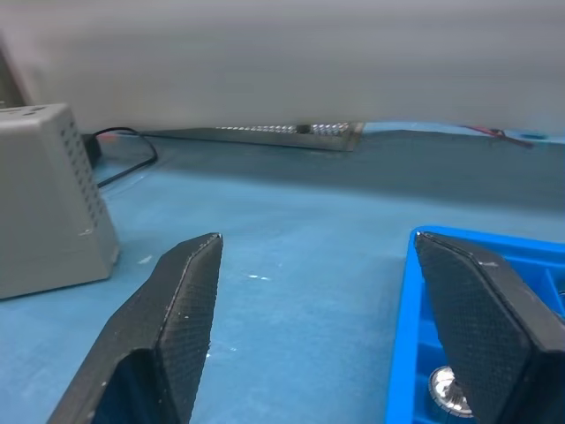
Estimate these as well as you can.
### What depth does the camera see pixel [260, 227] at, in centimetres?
roughly 44.3 centimetres

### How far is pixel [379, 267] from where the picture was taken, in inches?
roughly 14.4 inches

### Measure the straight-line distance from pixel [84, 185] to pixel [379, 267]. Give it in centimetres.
roughly 30.9 centimetres

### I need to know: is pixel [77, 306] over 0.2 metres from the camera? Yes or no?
yes

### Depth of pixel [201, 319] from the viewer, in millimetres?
roughly 82 millimetres

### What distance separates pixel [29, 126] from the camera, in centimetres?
roughly 29.1 centimetres

